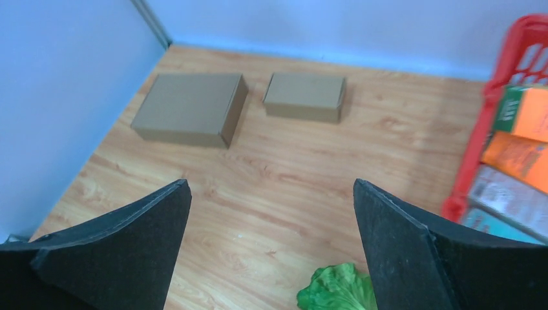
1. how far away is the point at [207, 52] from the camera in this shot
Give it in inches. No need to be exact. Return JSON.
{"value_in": 35}
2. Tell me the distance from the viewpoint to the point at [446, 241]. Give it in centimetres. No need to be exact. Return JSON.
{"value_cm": 7}
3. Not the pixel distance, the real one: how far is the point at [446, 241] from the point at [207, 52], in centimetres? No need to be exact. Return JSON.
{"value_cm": 91}
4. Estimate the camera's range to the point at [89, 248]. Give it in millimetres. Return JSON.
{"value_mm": 69}
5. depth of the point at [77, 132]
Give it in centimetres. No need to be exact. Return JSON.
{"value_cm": 78}
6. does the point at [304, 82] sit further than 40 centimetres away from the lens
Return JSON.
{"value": true}
